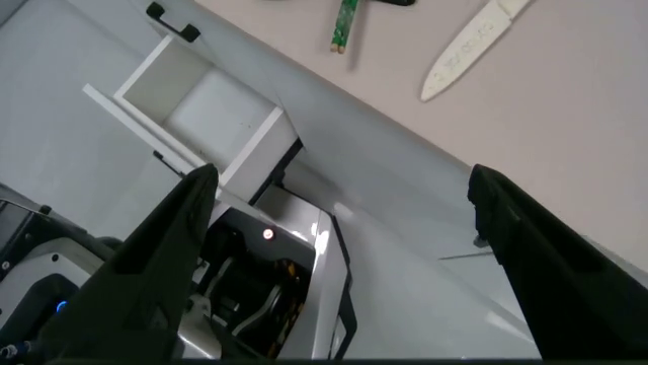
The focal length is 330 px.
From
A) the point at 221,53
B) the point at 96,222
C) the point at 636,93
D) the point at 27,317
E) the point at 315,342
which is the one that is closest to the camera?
the point at 636,93

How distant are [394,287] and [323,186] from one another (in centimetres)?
38.0

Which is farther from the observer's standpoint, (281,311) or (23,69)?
(23,69)

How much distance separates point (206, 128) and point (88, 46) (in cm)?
97.8

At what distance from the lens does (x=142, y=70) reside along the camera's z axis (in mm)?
680

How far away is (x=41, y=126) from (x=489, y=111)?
1.725m

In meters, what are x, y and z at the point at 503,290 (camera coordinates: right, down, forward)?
(0.376, 0.213, 0.667)

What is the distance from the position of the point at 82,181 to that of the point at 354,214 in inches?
43.12

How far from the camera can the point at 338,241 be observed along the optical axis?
0.839 m

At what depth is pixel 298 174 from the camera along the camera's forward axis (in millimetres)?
1084

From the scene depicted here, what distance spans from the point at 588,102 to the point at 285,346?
75.8 cm

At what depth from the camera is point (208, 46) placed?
0.515 m

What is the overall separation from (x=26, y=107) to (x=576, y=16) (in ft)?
6.101

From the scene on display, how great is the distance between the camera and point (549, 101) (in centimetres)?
27.0

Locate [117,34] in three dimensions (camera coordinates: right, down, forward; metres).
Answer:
(-0.801, -0.602, 1.307)

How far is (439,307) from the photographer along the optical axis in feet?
3.170

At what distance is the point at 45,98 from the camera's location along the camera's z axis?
138.6 cm

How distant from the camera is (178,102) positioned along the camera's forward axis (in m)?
0.807

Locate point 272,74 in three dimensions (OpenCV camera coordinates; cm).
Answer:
(-5.8, -14.0, 41.5)

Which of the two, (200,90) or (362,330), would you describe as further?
(362,330)

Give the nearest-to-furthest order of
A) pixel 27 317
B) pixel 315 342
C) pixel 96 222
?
pixel 27 317 < pixel 315 342 < pixel 96 222

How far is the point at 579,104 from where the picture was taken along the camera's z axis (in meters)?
0.266

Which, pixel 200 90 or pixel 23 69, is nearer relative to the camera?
pixel 200 90
